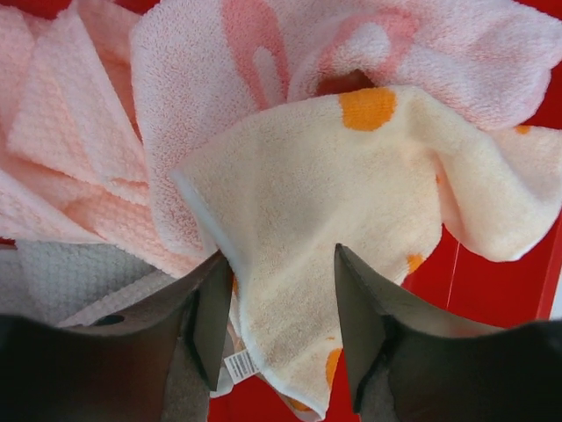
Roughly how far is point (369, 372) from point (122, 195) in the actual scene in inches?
About 5.2 in apart.
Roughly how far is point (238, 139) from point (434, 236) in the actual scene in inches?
About 5.6 in apart.
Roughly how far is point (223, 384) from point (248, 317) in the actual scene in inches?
About 2.1 in apart.
